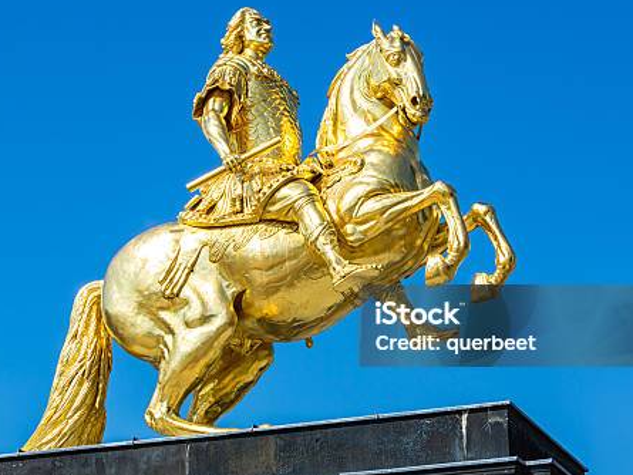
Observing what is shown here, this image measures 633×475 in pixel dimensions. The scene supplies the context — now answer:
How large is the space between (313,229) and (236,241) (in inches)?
30.0

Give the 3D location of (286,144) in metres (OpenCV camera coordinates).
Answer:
(-0.28, -0.89, 18.63)

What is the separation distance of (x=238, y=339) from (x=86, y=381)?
5.32 ft

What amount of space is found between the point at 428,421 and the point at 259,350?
316cm

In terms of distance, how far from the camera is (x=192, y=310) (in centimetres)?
1756

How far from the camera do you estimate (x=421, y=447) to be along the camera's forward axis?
15.5m

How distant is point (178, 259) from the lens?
1775 centimetres

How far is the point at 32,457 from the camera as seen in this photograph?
55.4 ft

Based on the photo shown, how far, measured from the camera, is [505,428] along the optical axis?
15.2 metres

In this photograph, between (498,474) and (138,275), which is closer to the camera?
(498,474)

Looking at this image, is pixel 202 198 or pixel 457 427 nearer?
pixel 457 427

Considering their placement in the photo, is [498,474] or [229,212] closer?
[498,474]

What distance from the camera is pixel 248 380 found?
18.3 m

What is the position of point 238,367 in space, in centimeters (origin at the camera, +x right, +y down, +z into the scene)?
(-73, 122, 1825)

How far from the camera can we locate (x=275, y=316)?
58.1 ft

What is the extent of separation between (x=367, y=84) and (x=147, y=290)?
286 cm

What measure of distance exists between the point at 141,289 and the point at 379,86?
292cm

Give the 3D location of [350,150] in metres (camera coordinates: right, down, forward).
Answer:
(0.32, -0.81, 18.11)

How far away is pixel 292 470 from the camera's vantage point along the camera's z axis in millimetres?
15875

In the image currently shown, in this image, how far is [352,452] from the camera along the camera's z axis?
1570 centimetres

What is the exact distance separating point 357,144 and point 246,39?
187 cm
